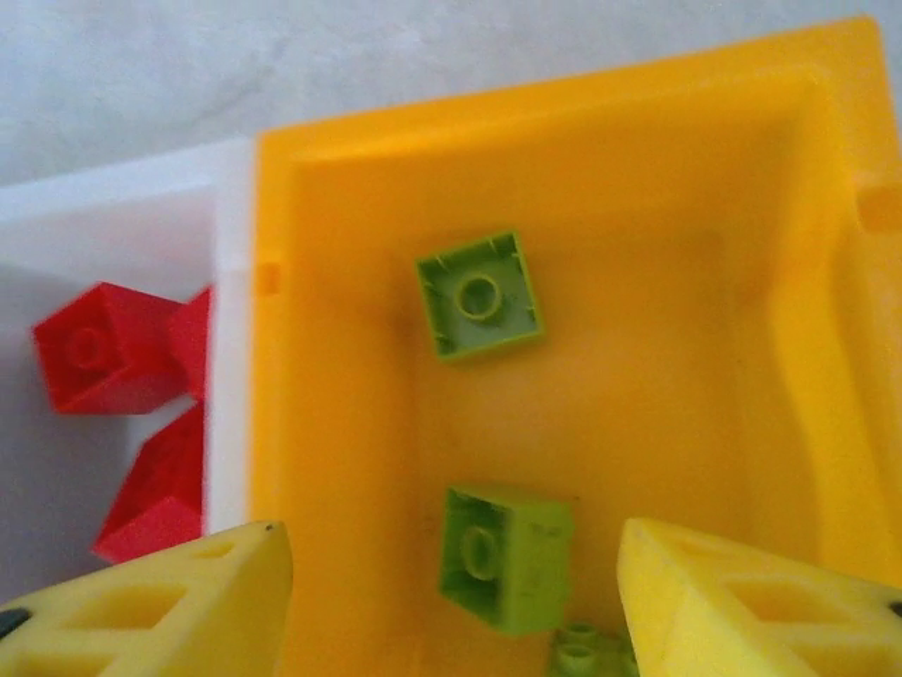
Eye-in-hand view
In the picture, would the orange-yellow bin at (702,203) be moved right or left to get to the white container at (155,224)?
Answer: left
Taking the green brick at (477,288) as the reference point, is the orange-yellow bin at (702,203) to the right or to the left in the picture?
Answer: right
